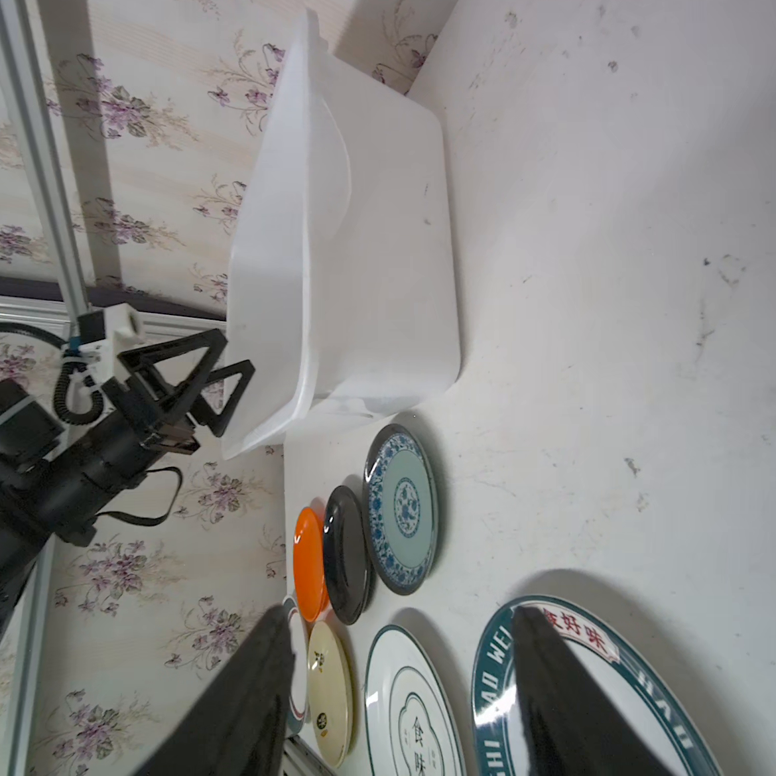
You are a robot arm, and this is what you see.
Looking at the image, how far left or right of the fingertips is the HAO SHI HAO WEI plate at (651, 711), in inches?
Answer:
right by 5.0
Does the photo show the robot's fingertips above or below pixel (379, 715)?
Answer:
above
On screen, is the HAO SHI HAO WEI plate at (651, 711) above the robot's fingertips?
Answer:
no
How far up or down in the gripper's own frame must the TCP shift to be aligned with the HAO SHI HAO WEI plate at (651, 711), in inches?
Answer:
down by 5.9
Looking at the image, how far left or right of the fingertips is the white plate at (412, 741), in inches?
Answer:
right by 0.7
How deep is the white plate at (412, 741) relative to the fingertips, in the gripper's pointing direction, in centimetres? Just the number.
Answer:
17.0
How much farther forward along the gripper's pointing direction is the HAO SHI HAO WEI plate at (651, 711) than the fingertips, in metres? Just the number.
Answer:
0.066
